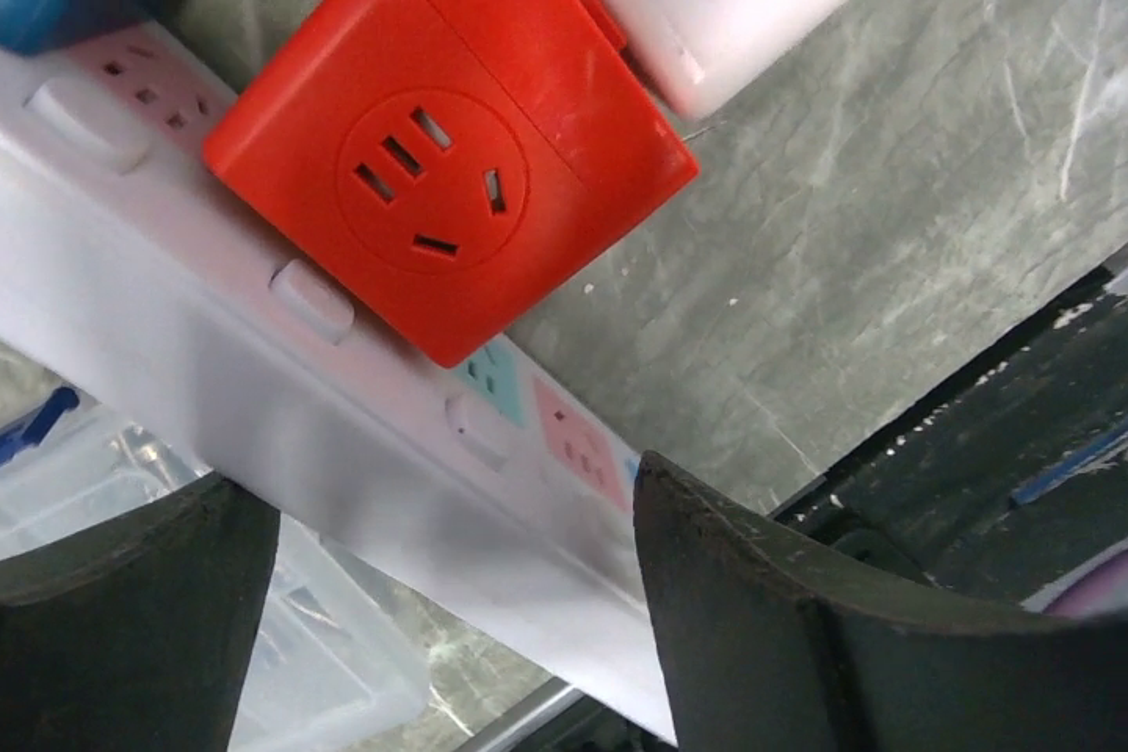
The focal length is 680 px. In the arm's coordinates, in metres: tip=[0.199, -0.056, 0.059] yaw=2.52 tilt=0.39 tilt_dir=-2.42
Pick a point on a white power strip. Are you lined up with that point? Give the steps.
White power strip: at (21, 188)
Going straight down, the gripper lands at: (459, 459)
Gap right in the image ≈ -0.059 m
Gap up in the image ≈ 0.067 m
Image right, in the arm's axes = (cos(yaw), sin(yaw)) = (cos(2.52), sin(2.52)) = (-0.813, 0.582)
Image up, in the arm's axes = (-sin(yaw), cos(yaw)) = (-0.582, -0.813)
Move = gap right * image right + gap up * image up = -0.059 * (-0.813, 0.582) + 0.067 * (-0.582, -0.813) = (0.009, -0.089) m
New position = tip + move = (0.199, -0.056) + (0.009, -0.089) = (0.208, -0.145) m
Distance to move = sqrt(0.009^2 + (-0.089)^2) = 0.089 m
Lined up (within 0.02 m)? 0.089 >= 0.02, so no
